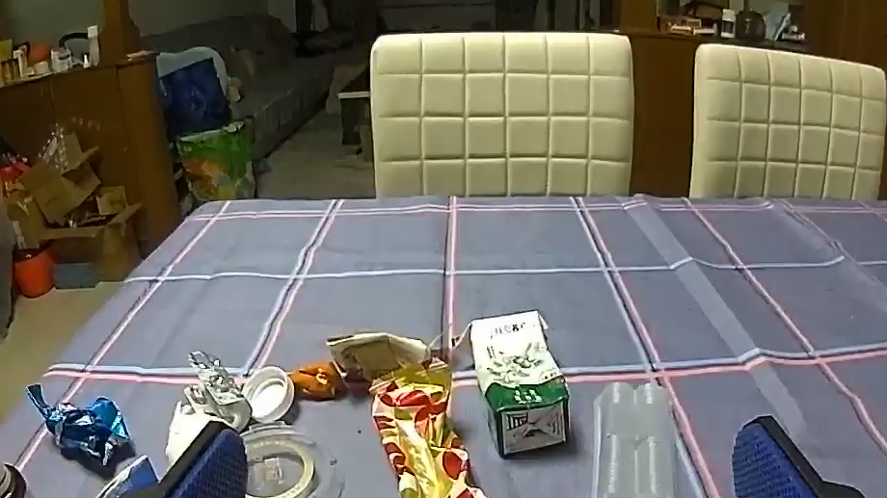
Q: how wide would u say the green-and-white carton is
Report lengths in cm.
A: 5.2
Q: How much distance separates the camera from the green-and-white carton? Report lengths in cm.
A: 37.8
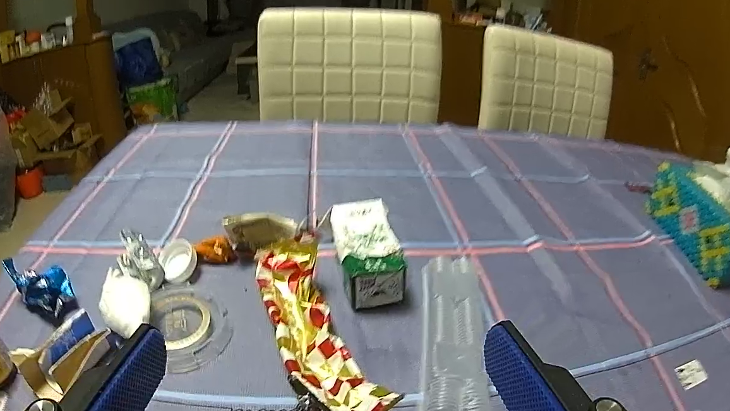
Q: How much distance separates the camera from the green-and-white carton? Report lengths in cm.
A: 32.5
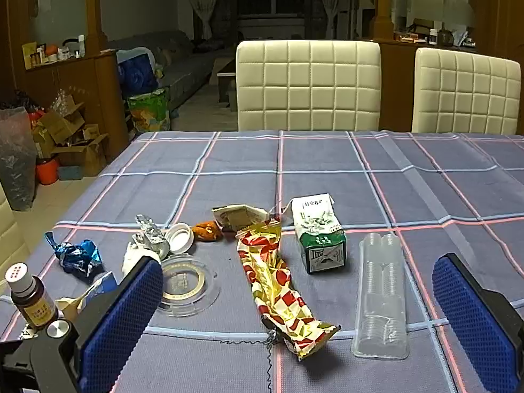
Q: How much distance separates the camera from the green-and-white carton? Report lengths in cm.
A: 37.0
